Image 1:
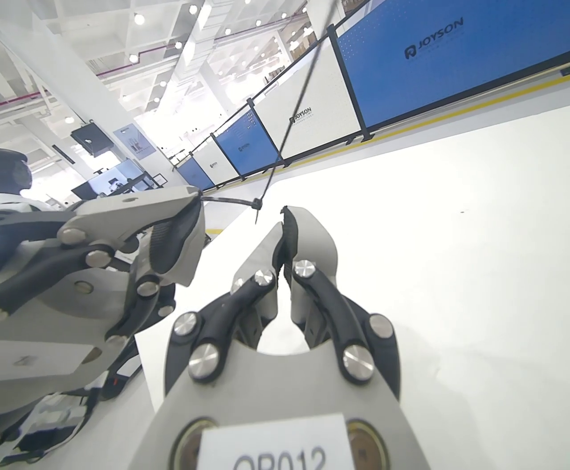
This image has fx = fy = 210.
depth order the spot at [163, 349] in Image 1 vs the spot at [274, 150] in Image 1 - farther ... the spot at [274, 150] in Image 1
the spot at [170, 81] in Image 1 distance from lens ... 5688 mm
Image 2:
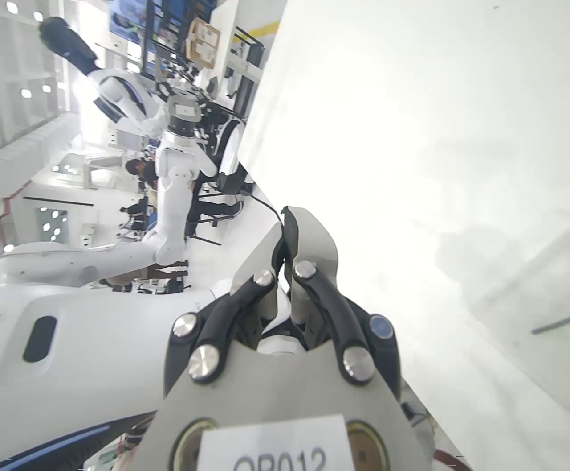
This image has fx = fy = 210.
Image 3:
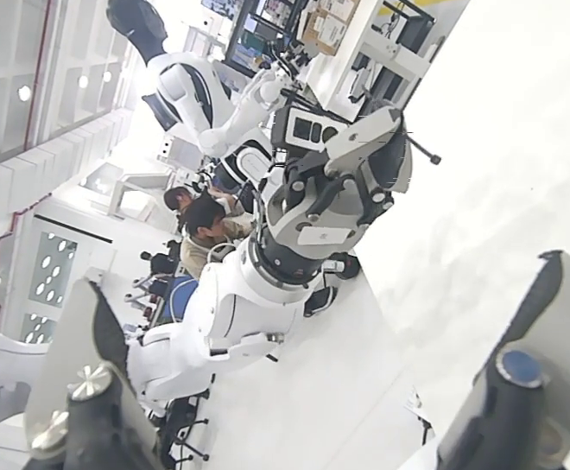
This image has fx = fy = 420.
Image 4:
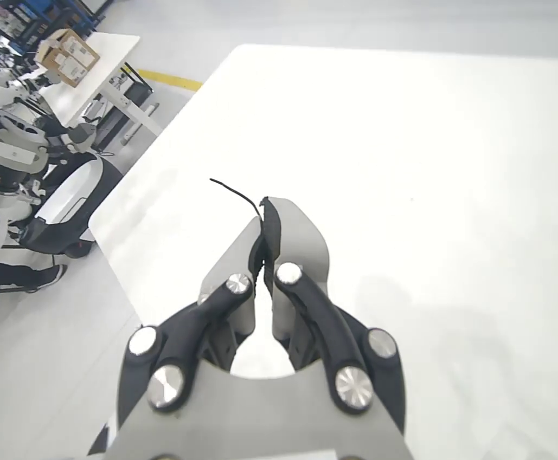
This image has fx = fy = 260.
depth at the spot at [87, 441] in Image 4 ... 1204 mm
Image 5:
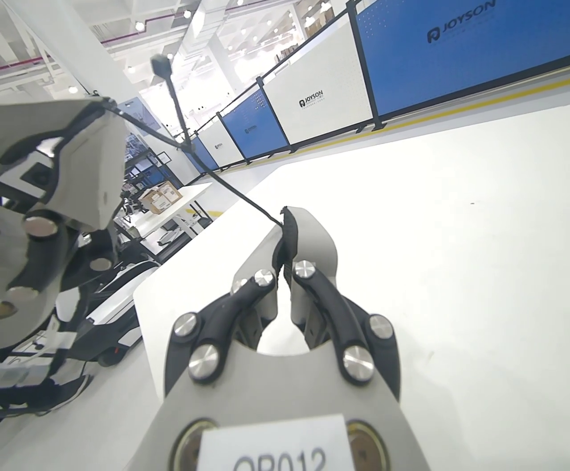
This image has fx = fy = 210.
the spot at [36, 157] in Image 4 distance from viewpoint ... 328 mm
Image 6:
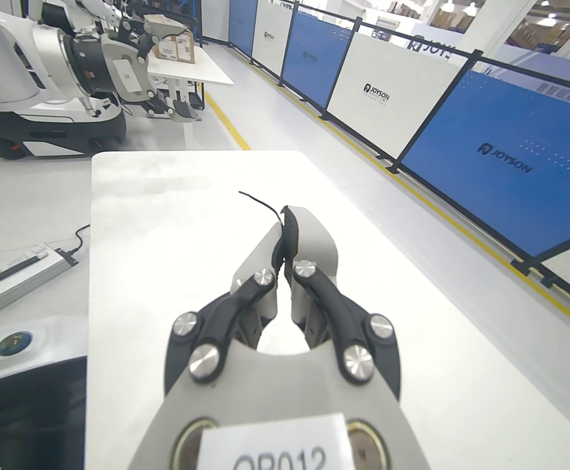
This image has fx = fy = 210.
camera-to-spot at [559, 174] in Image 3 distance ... 287 mm
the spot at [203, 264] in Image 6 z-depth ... 339 mm
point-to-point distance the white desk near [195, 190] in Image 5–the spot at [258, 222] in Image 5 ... 1297 mm
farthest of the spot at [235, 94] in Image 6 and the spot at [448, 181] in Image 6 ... the spot at [235, 94] in Image 6
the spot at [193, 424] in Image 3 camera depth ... 3965 mm
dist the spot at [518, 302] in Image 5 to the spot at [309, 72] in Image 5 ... 2695 mm
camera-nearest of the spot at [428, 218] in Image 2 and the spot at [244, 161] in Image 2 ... the spot at [428, 218] in Image 2
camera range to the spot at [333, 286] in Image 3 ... 2324 mm
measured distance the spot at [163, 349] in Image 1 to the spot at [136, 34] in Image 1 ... 7523 mm
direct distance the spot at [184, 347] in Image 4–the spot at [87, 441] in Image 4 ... 1793 mm
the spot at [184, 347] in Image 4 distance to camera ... 69 mm
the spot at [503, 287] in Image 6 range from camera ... 1447 mm
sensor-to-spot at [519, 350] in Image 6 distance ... 1154 mm
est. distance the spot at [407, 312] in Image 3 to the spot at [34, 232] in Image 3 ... 5947 mm
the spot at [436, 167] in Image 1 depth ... 320 mm
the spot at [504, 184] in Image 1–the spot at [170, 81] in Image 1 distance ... 7719 mm
